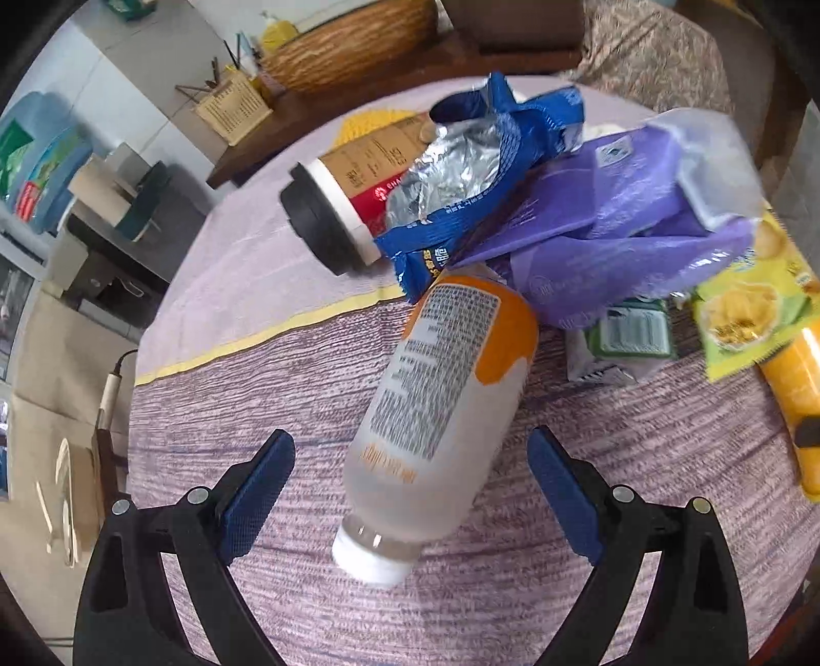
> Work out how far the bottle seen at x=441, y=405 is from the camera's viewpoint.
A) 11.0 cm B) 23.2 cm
A
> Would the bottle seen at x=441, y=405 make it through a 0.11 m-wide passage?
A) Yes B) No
A
